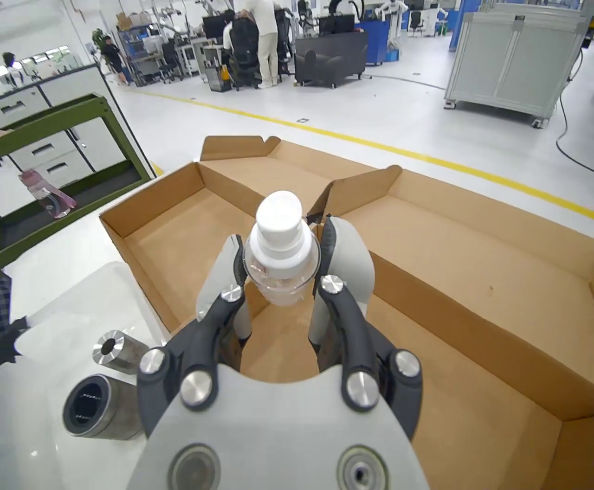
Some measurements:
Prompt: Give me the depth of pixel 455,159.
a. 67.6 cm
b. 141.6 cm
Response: b.

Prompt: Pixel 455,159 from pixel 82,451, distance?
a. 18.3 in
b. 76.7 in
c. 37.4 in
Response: b.

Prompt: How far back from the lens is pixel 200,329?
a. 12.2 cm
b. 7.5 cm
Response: b.

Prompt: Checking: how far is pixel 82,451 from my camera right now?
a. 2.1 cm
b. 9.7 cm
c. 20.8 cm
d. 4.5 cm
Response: c.

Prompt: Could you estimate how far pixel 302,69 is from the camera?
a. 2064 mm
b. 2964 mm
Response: b.

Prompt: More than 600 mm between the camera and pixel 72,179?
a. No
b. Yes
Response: b.

